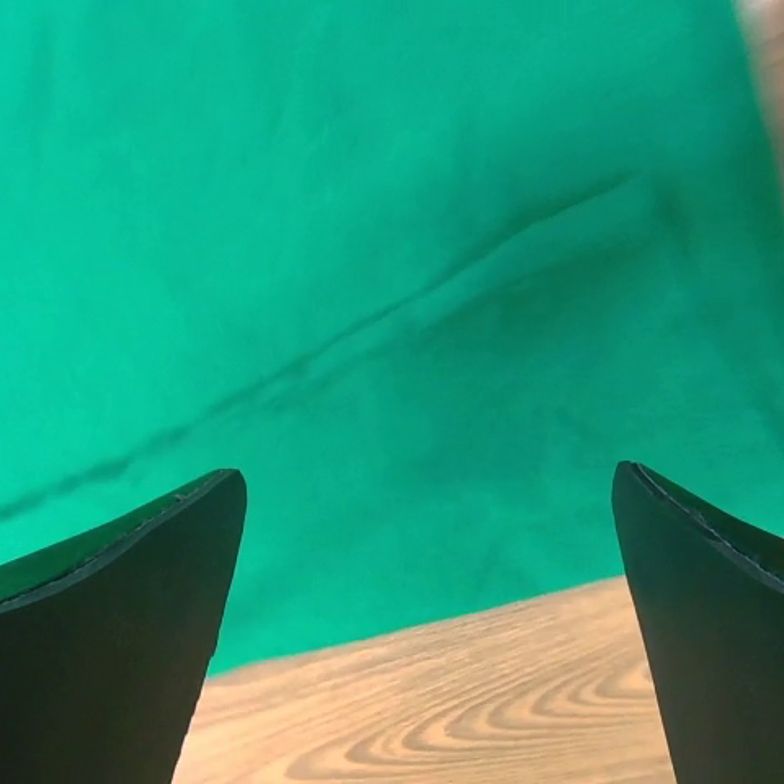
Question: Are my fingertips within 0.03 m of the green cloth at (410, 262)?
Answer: no

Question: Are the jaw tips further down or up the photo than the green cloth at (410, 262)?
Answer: down

